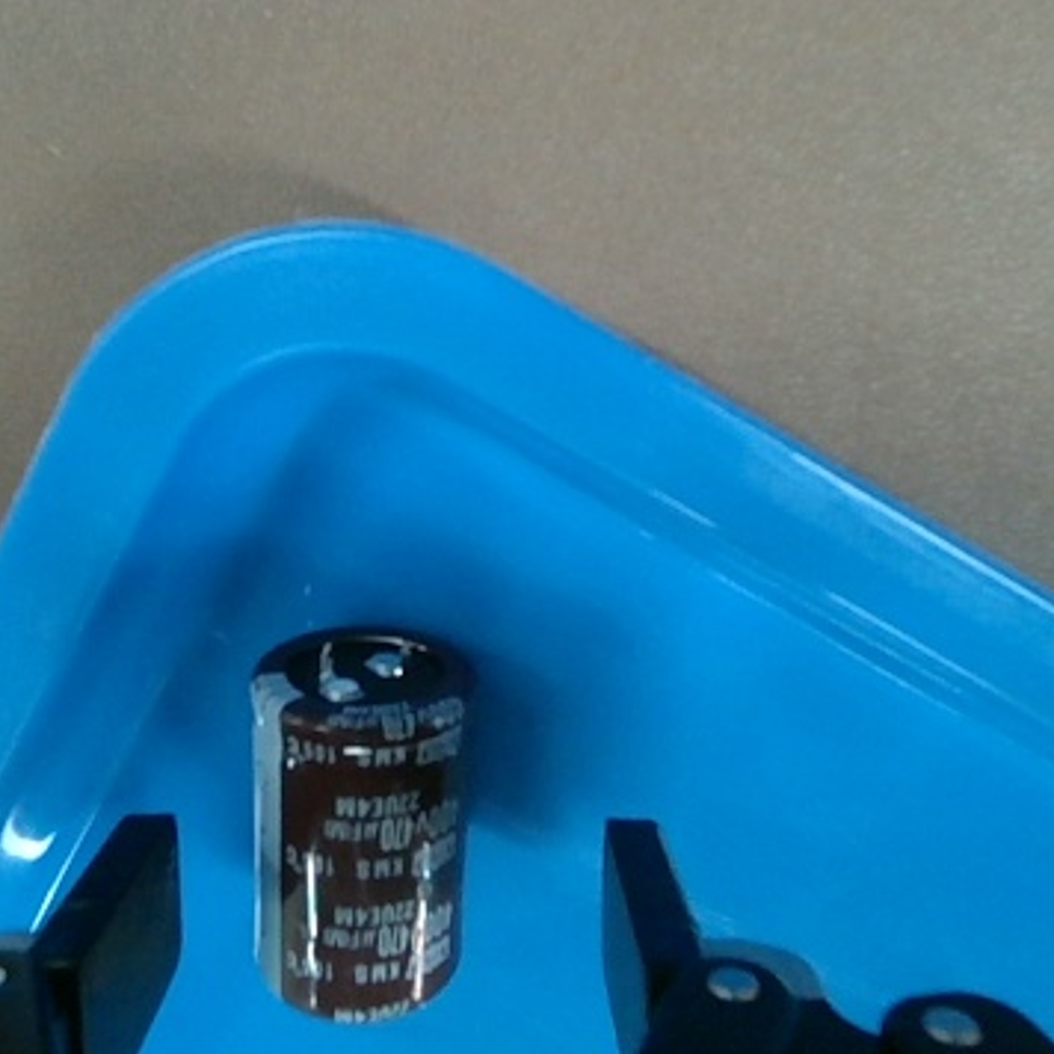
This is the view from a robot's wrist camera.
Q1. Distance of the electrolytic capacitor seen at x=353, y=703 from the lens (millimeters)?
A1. about 146 millimeters

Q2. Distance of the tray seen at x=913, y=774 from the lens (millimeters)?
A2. about 169 millimeters

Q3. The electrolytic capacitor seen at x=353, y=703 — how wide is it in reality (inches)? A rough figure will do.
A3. about 1 inch

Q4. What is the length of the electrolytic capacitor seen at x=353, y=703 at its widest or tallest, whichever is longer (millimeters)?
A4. about 52 millimeters

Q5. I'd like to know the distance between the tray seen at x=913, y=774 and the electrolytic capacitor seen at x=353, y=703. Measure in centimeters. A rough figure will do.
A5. about 8 centimeters

